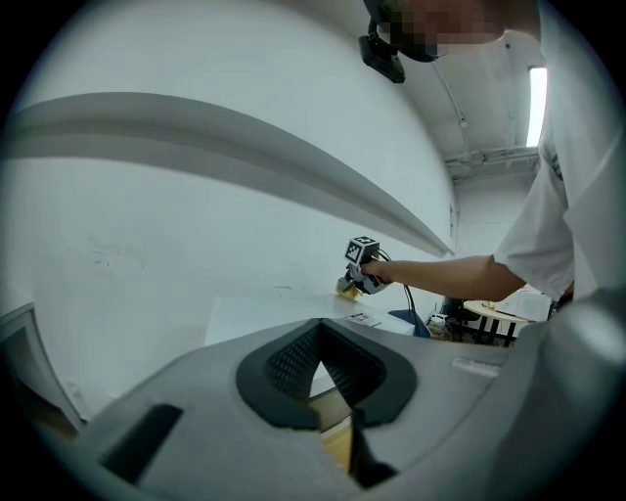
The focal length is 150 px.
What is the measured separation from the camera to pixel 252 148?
18.72 inches

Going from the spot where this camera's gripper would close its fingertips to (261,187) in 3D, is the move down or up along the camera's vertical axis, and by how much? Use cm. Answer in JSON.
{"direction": "up", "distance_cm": 28.6}

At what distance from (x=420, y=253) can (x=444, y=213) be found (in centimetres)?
73.1

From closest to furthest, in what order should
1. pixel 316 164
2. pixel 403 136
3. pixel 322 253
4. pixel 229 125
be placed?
pixel 229 125, pixel 316 164, pixel 322 253, pixel 403 136

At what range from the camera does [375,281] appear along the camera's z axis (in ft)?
1.260

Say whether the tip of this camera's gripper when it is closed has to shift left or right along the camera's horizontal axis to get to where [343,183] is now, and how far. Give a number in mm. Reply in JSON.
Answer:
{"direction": "right", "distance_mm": 135}

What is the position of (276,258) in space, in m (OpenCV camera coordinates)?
(-0.148, 0.038, 0.558)

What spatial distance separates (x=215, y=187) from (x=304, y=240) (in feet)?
1.295

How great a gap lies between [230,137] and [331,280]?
73.7cm

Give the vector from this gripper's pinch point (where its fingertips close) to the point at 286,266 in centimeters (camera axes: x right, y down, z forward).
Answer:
(-12.3, 1.7, 47.1)

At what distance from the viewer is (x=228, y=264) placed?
0.462 m

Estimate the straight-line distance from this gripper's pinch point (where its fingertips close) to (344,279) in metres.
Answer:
0.370

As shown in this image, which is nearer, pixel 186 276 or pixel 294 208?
pixel 186 276

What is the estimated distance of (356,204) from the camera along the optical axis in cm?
80.1

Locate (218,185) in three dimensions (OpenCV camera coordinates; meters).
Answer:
(-0.329, -0.218, 0.431)

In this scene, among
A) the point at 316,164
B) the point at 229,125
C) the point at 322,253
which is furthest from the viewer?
the point at 322,253

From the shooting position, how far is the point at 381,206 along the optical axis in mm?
896

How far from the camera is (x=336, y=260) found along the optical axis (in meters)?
0.728

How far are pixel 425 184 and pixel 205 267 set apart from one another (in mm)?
1641

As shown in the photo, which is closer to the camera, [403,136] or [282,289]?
[282,289]

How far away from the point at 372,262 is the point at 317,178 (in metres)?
0.467

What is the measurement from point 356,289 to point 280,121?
0.597 meters

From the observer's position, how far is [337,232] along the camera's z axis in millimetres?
728

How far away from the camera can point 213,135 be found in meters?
0.389

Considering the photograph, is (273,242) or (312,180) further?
(312,180)

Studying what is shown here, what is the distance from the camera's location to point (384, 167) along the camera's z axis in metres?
0.686

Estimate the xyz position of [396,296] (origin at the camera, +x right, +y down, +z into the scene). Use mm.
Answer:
(679, 390, 1104)
